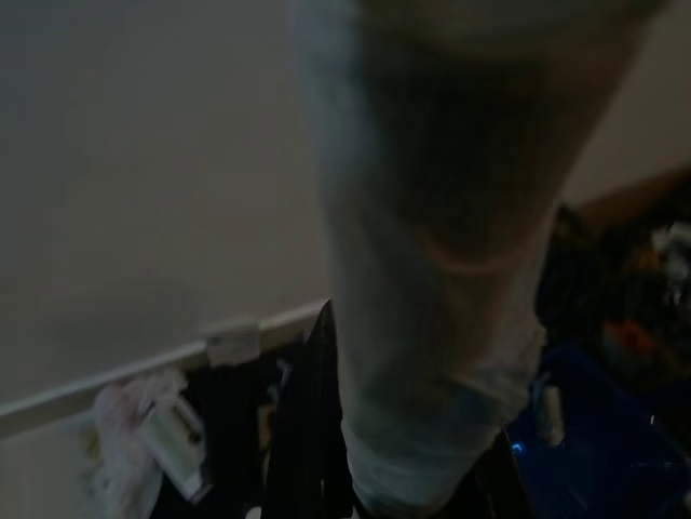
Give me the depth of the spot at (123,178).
approximately 39.4 centimeters
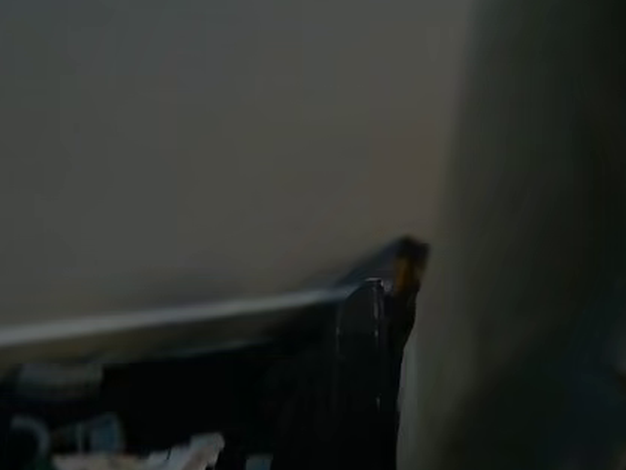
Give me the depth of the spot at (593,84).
approximately 6.1 centimeters
